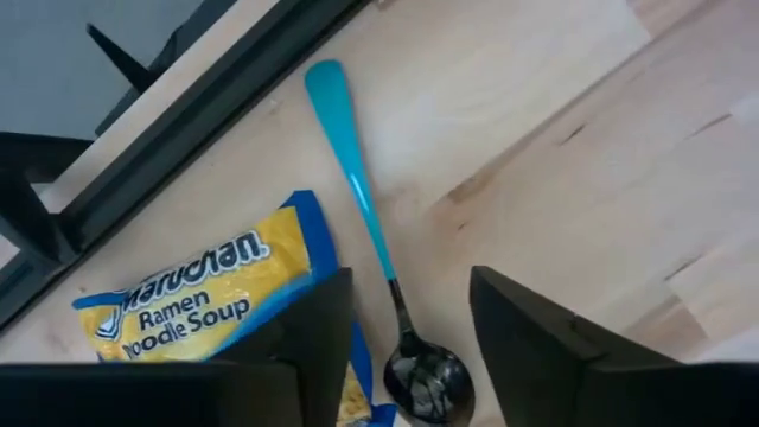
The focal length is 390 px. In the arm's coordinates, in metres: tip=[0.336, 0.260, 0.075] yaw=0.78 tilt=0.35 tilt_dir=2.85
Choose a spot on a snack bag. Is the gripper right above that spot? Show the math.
Snack bag: pixel (174, 319)
Where the gripper would land: (432, 250)
Gap right in the picture: about -0.114 m
Gap up in the picture: about -0.030 m
Picture right, in the arm's axes = (cos(yaw), sin(yaw)) = (cos(0.78), sin(0.78)) = (0.711, 0.703)
Picture up, in the arm's axes = (-sin(yaw), cos(yaw)) = (-0.703, 0.711)
Move = gap right * picture right + gap up * picture up = -0.114 * (0.711, 0.703) + (-0.030) * (-0.703, 0.711) = (-0.060, -0.101) m
Target = tip + move = (0.336, 0.260) + (-0.060, -0.101) = (0.276, 0.159) m
Distance to move = sqrt((-0.060)^2 + (-0.101)^2) = 0.117 m
Lined up (within 0.02 m)? 0.117 >= 0.02, so no
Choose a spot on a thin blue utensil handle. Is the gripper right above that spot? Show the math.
Thin blue utensil handle: pixel (327, 89)
Where the gripper would land: (432, 250)
Gap right in the picture: about -0.048 m
Gap up in the picture: about 0.077 m
Picture right, in the arm's axes = (cos(yaw), sin(yaw)) = (cos(0.78), sin(0.78)) = (0.711, 0.703)
Picture up, in the arm's axes = (-sin(yaw), cos(yaw)) = (-0.703, 0.711)
Move = gap right * picture right + gap up * picture up = -0.048 * (0.711, 0.703) + 0.077 * (-0.703, 0.711) = (-0.088, 0.021) m
Target = tip + move = (0.336, 0.260) + (-0.088, 0.021) = (0.248, 0.281) m
Distance to move = sqrt((-0.088)^2 + 0.021^2) = 0.090 m
Lined up (within 0.02 m)? 0.090 >= 0.02, so no
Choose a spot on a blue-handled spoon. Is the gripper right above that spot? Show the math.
Blue-handled spoon: pixel (428, 380)
Where the gripper would land: (432, 250)
Gap right in the picture: about 0.000 m
Gap up in the picture: about -0.057 m
Picture right, in the arm's axes = (cos(yaw), sin(yaw)) = (cos(0.78), sin(0.78)) = (0.711, 0.703)
Picture up, in the arm's axes = (-sin(yaw), cos(yaw)) = (-0.703, 0.711)
Move = gap right * picture right + gap up * picture up = 0.000 * (0.711, 0.703) + (-0.057) * (-0.703, 0.711) = (0.040, -0.041) m
Target = tip + move = (0.336, 0.260) + (0.040, -0.041) = (0.376, 0.219) m
Distance to move = sqrt(0.040^2 + (-0.041)^2) = 0.057 m
Lined up (within 0.02 m)? 0.057 >= 0.02, so no
